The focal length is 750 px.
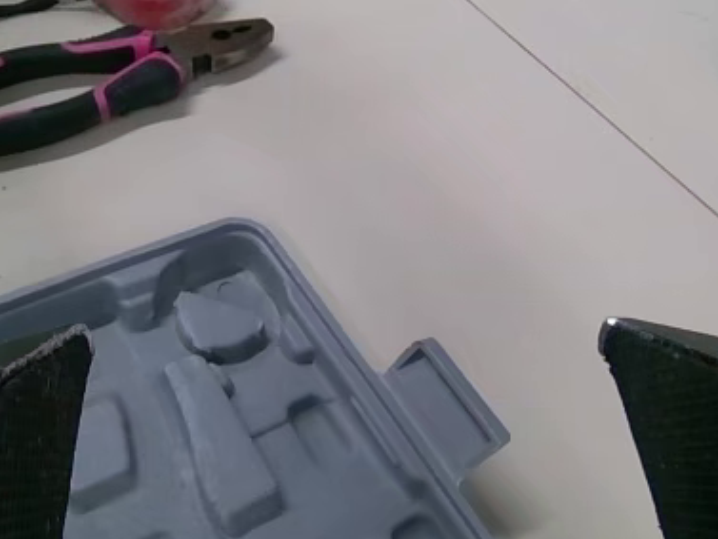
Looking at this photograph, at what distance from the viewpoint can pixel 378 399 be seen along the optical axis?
23.2 cm

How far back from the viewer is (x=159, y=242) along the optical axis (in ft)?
0.834

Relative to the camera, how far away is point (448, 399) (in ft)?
0.736

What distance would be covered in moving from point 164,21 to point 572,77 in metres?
0.208

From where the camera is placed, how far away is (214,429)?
8.77 inches

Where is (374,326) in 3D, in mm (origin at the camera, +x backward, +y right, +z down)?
(-270, 5, 20)

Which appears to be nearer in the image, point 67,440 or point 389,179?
point 67,440

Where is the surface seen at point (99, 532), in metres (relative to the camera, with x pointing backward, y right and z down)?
(-0.202, -0.073, 0.074)

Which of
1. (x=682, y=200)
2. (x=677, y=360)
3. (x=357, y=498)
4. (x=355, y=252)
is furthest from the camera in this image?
(x=682, y=200)

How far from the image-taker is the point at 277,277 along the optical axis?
0.860 feet

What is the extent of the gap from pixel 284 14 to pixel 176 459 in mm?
257

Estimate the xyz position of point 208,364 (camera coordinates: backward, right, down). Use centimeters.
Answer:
(-23.8, -4.9, 3.1)

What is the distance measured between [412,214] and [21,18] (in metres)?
0.218

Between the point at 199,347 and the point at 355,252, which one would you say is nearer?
the point at 199,347

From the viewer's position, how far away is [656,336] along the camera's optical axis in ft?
0.303

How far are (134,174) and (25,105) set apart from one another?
0.064 metres

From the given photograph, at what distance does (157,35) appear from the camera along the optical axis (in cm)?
34.4

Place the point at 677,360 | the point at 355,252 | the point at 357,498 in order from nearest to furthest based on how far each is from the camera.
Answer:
the point at 677,360, the point at 357,498, the point at 355,252

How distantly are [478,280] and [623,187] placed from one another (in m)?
0.097

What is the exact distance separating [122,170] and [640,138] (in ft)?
0.791

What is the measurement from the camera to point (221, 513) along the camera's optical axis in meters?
0.209

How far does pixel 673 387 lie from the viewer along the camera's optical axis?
88 mm

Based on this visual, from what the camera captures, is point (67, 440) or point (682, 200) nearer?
point (67, 440)
